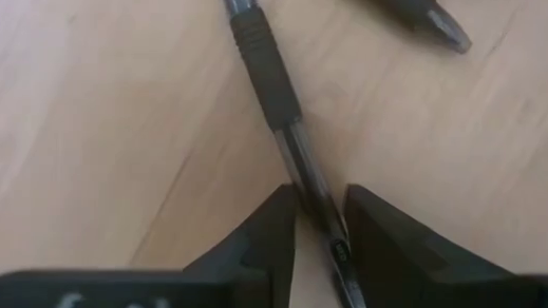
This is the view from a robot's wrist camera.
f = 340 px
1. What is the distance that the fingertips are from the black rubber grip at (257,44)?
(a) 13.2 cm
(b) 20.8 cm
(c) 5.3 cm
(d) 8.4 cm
(c)
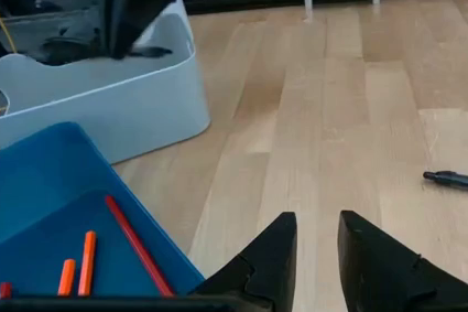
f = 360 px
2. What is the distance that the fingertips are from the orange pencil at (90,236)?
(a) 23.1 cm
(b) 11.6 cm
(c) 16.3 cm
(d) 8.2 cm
(a)
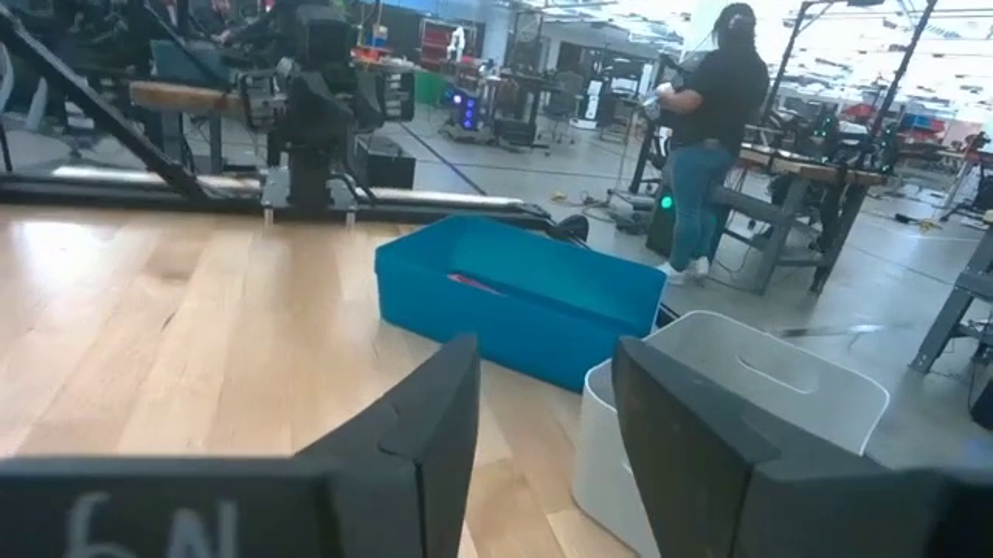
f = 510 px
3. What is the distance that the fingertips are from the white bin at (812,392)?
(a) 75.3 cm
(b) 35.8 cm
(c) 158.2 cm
(b)
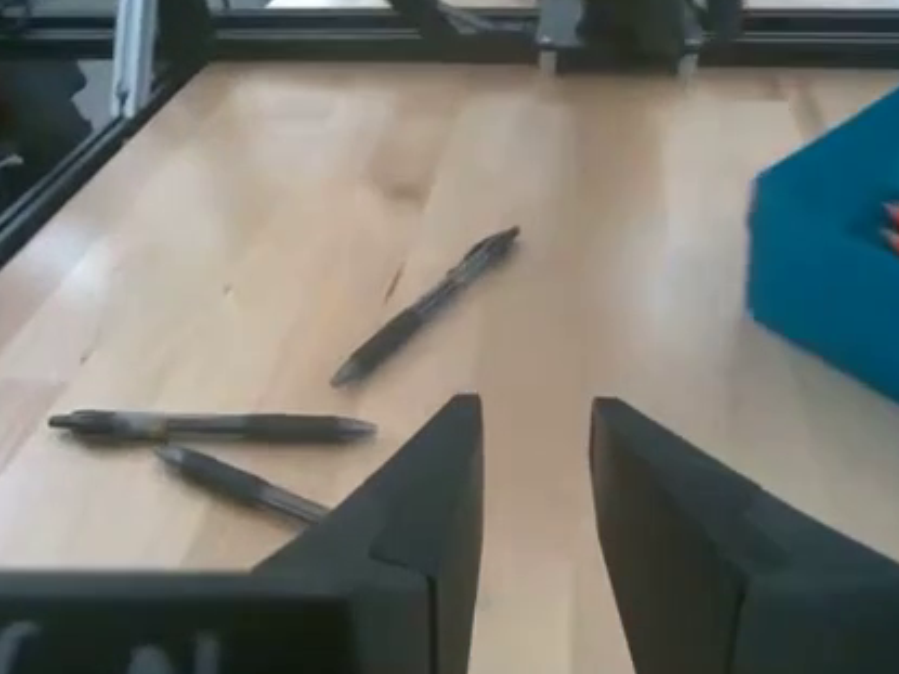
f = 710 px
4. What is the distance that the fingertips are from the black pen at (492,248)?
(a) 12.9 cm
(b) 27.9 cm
(b)
